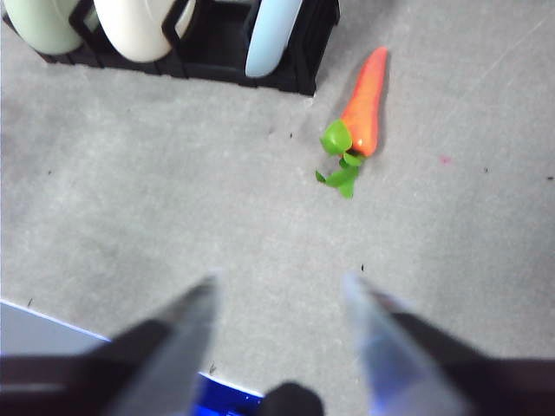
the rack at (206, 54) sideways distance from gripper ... left by 3.7 in
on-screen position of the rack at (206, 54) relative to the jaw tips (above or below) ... above
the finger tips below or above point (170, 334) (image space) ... above
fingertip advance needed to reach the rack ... 15.7 in
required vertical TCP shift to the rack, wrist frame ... up by 2.9 in
